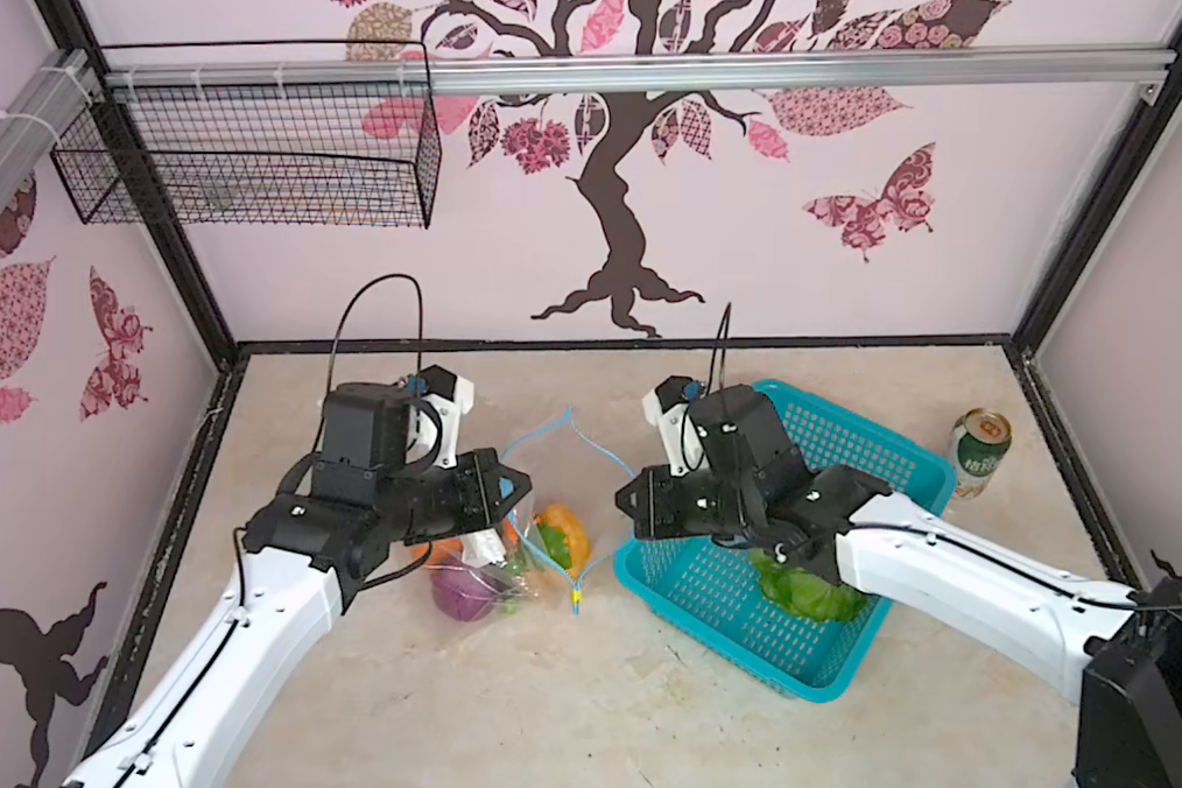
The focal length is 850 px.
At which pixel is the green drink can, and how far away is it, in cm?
(979, 440), 98.6 cm
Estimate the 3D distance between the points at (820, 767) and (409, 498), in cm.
51.2
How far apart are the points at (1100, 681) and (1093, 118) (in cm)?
85.8
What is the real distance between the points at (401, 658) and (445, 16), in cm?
70.3
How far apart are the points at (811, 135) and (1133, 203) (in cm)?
41.2
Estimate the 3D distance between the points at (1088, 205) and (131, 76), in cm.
115.2
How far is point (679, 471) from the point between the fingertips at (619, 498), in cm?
10.3
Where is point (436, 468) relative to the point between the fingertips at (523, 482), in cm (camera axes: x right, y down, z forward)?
-6.3, -1.9, -10.8
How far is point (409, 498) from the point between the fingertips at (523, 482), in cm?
15.7
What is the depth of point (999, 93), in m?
1.00
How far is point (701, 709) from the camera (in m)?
0.90
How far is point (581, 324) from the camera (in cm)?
124.1
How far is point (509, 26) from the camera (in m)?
0.92
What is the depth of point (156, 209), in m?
1.05
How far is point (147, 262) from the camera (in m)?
1.09
